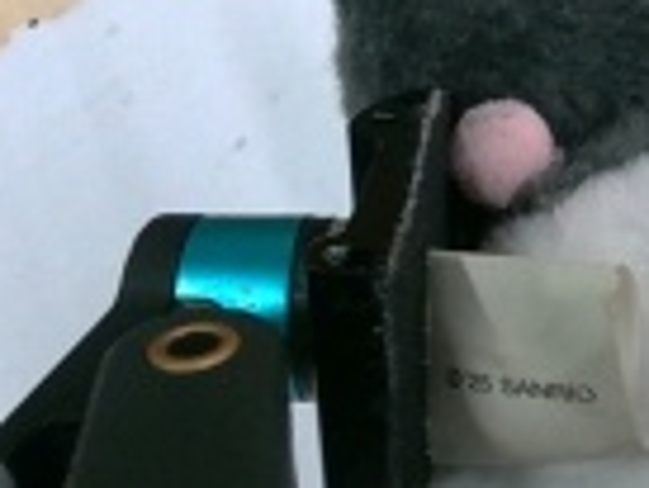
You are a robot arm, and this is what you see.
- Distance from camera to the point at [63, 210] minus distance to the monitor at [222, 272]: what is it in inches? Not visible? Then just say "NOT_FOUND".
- NOT_FOUND
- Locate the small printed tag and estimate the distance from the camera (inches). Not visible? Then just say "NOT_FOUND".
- [528, 357], 3.3 in
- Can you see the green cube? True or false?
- False
